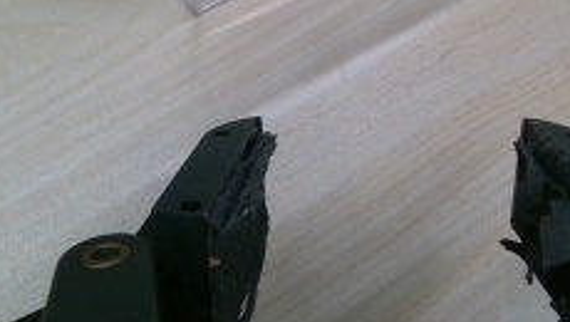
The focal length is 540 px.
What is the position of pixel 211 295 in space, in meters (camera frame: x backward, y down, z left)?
(-0.074, 0.018, 0.009)

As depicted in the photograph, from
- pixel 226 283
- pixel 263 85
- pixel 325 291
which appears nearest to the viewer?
pixel 226 283

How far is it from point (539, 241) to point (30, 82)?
5.10 inches

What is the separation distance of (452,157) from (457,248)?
26 millimetres

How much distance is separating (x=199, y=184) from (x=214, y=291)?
0.01 metres

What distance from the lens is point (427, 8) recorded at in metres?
0.16

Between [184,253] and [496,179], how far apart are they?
3.92 inches

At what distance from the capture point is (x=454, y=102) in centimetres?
15.1

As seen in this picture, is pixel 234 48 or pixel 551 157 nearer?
pixel 551 157

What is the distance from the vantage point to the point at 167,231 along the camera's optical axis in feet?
0.24

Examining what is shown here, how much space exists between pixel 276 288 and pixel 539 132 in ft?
0.23

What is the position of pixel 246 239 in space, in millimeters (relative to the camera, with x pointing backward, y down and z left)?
(-86, 12, 6)

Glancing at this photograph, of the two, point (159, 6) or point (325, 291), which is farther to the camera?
point (159, 6)

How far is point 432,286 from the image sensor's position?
13.1 cm

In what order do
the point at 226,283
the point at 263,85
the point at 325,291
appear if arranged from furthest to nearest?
the point at 263,85 → the point at 325,291 → the point at 226,283

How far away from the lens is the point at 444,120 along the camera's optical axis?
5.86 inches

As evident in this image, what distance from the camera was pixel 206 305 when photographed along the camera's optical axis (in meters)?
0.07

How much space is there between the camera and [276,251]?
0.13 m

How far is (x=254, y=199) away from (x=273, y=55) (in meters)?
0.07

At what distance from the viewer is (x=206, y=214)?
7.2 cm

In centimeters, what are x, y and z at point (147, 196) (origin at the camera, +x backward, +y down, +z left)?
(-13.7, 0.9, 3.3)

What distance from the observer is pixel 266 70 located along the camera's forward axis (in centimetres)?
15.3

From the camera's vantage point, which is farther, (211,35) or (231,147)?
(211,35)
